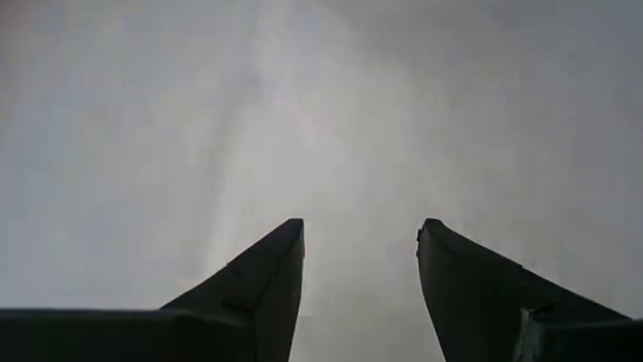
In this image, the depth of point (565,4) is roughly 0.314 metres.
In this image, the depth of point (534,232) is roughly 0.251 metres.
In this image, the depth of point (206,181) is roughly 0.275 metres.
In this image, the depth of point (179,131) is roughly 0.291 metres.
